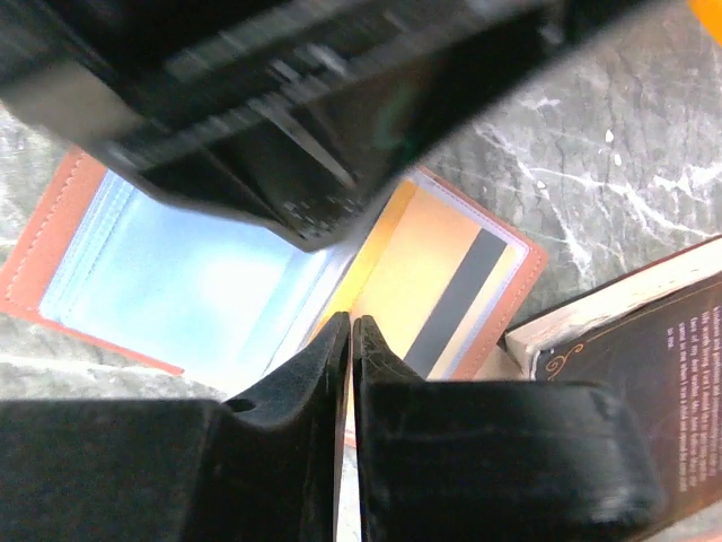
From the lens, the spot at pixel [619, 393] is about 189 millimetres away.
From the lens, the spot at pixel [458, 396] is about 33 millimetres away.
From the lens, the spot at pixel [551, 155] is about 172 millimetres away.
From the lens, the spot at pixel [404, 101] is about 80 millimetres away.
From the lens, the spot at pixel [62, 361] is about 144 millimetres away.
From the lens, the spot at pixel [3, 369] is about 140 millimetres away.
